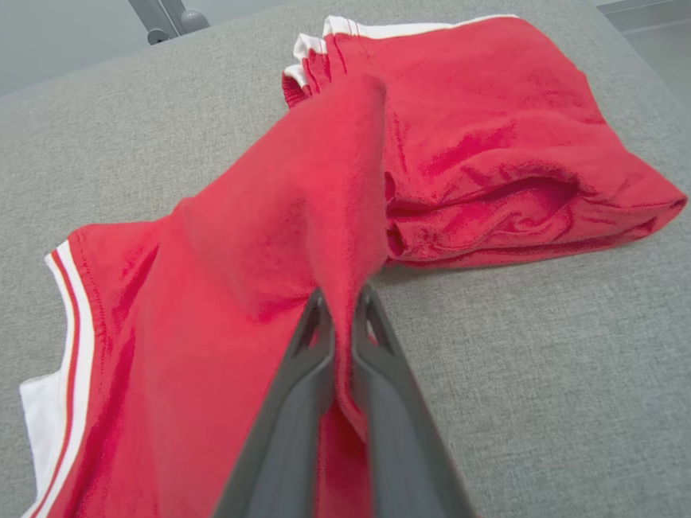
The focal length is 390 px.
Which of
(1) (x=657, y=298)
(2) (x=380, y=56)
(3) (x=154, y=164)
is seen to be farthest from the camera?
(3) (x=154, y=164)

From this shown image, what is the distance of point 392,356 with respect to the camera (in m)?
0.078

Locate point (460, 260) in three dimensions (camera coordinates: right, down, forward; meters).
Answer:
(0.055, 0.001, 0.192)

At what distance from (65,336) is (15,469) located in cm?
7.2

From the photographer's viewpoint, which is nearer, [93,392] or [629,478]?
[629,478]

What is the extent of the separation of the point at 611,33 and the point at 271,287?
0.307 metres

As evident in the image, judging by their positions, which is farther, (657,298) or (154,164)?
(154,164)

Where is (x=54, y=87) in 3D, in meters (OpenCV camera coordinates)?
(-0.281, -0.166, 0.359)

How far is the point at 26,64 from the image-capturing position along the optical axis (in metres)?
0.622

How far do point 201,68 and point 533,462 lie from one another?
0.350 meters

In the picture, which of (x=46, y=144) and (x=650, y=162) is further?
(x=46, y=144)

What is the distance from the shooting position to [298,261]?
0.369ft

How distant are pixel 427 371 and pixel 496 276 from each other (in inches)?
2.33

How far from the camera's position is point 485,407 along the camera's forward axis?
17.5 centimetres

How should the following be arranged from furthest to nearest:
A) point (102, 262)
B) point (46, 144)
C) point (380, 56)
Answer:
point (46, 144) > point (380, 56) > point (102, 262)

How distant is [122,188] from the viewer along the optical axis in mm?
260

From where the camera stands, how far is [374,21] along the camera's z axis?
12.33 inches

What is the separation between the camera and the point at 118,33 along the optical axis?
0.616 meters

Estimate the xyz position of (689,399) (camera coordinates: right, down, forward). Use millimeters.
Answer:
(144, 59, 164)

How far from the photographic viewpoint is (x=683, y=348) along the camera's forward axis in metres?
0.172

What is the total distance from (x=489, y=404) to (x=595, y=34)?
0.877 feet

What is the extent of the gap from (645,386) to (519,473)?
6.6cm

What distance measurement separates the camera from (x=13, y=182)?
0.283m
